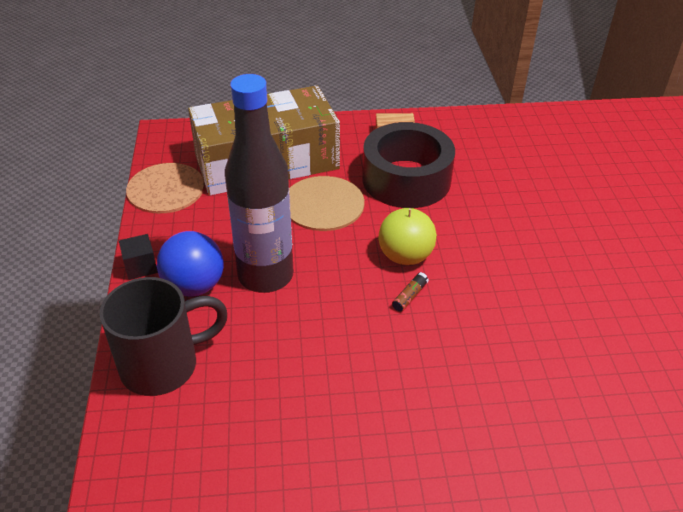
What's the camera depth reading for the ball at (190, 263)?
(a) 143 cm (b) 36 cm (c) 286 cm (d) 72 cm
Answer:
(d)
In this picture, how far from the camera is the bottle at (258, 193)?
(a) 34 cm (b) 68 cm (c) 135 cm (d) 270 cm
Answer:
(b)
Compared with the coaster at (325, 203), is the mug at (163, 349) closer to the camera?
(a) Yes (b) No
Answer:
(a)
